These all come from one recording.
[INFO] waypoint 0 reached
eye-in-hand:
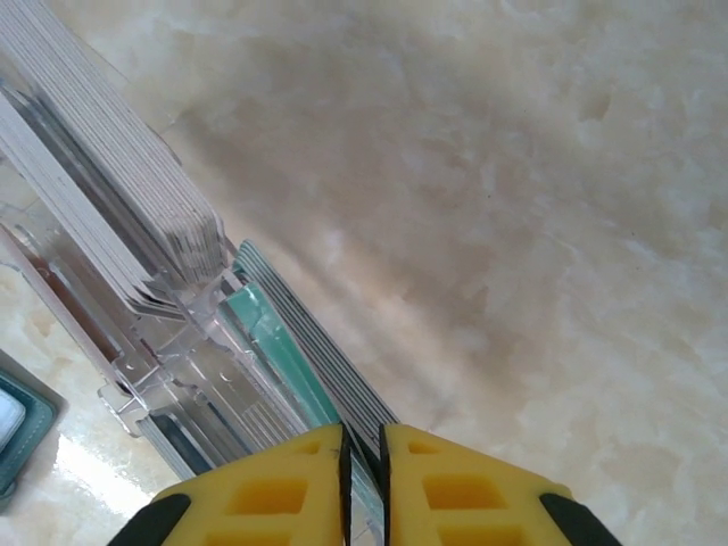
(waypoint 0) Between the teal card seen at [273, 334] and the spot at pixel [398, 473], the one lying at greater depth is the teal card seen at [273, 334].
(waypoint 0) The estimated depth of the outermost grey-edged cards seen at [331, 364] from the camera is 10.3 cm.
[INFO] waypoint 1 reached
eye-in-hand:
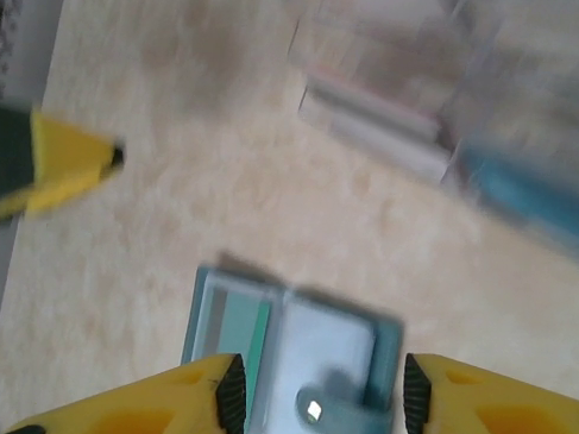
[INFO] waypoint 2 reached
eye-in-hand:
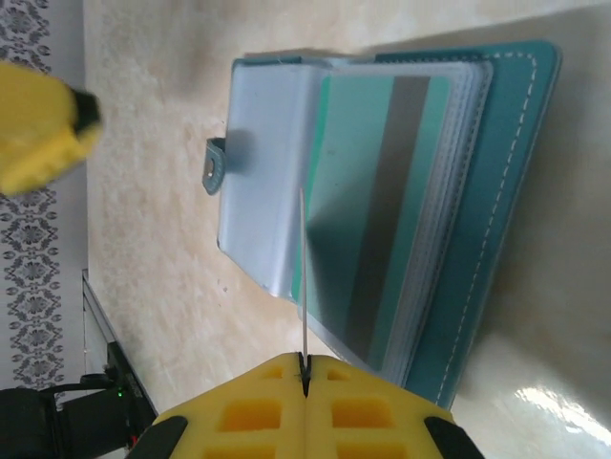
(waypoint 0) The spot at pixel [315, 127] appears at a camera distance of 22.1 cm.
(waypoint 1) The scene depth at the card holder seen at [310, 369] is 25.7 cm.
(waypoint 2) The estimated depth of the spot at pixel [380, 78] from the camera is 11.0 cm.
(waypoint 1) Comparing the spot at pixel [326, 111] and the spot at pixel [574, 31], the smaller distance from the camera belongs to the spot at pixel [574, 31].
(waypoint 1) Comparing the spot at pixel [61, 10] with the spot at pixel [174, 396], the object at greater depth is the spot at pixel [61, 10].
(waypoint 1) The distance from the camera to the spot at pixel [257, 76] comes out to 33.5 cm.
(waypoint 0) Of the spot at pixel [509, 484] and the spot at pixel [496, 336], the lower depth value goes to the spot at pixel [509, 484].
